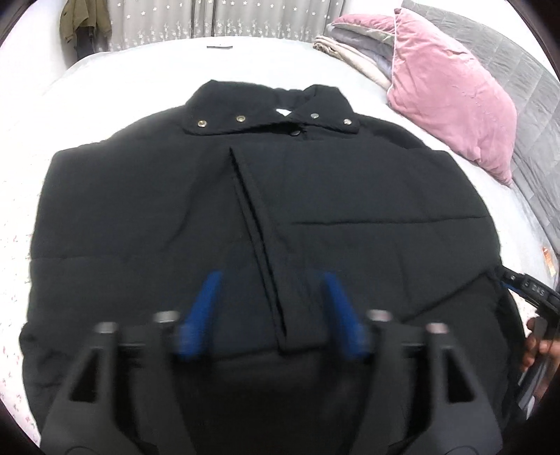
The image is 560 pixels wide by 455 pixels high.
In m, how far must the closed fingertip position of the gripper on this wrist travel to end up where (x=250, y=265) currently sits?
0.017

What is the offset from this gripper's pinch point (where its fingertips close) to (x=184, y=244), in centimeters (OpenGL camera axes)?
(-6.1, 2.0, -0.9)

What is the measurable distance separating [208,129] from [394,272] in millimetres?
240

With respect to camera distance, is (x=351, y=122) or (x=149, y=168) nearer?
(x=149, y=168)

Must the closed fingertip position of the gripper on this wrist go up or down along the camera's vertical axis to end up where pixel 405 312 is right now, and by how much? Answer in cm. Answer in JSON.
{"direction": "down", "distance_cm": 2.6}

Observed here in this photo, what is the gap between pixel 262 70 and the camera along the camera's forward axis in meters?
0.451

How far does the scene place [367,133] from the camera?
0.905 ft

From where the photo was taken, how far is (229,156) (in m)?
0.200

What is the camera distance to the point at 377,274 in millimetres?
131

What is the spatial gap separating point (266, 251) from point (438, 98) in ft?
1.922

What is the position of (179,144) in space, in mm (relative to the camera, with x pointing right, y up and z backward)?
(-100, 84, -204)

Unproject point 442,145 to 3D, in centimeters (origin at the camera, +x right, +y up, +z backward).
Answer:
(43.5, 19.9, -39.9)

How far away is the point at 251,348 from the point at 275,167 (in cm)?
14.7

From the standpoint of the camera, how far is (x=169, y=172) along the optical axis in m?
0.179

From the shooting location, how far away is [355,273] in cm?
13.3

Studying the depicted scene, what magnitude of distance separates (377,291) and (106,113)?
489mm

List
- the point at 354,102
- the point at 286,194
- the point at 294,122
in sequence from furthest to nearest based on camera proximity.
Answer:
the point at 354,102, the point at 294,122, the point at 286,194

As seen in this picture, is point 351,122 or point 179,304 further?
point 351,122

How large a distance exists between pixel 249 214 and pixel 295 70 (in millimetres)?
539

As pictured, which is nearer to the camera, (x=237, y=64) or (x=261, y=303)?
(x=261, y=303)

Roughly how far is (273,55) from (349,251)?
73.5cm

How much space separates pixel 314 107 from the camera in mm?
288

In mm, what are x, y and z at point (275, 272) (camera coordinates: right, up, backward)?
(2, -29, -123)

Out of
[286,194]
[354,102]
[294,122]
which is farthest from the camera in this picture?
[354,102]

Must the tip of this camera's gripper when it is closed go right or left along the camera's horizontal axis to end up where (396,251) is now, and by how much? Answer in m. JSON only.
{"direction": "right", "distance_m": 0.092}

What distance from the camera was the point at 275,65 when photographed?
1.603ft

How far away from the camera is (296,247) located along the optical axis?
0.143m
